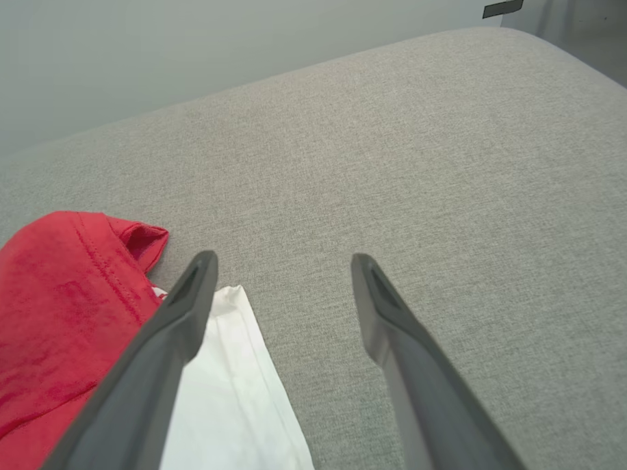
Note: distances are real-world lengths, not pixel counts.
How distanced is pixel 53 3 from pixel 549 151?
2.189 feet

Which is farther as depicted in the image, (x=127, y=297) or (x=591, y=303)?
(x=591, y=303)

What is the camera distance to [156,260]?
0.751 feet

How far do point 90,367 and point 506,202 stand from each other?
28.0 centimetres

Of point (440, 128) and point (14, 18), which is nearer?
point (440, 128)

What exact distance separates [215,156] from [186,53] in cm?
36.3

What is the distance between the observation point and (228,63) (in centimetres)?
57.2

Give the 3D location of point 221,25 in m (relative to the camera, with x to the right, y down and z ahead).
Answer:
(-0.149, -0.342, 0.525)

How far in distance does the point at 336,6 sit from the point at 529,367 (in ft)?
1.864

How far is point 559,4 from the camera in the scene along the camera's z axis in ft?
4.506

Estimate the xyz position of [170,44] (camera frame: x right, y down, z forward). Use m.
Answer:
(-0.238, -0.320, 0.530)

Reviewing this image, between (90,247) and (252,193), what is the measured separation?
0.126 metres

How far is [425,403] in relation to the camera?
70mm

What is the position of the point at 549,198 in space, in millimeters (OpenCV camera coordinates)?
(155, -25, 239)

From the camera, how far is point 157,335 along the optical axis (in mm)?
71

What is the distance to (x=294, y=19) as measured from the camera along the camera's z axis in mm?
541

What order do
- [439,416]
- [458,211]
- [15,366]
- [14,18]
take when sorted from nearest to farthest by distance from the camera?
[439,416]
[15,366]
[458,211]
[14,18]

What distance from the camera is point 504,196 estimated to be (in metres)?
0.242

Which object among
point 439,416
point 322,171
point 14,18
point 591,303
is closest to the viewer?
point 439,416

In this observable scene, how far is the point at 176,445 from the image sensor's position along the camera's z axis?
0.546 ft

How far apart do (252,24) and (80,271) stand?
0.516 metres

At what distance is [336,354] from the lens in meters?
0.188

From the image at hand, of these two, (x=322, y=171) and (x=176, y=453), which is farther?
(x=322, y=171)
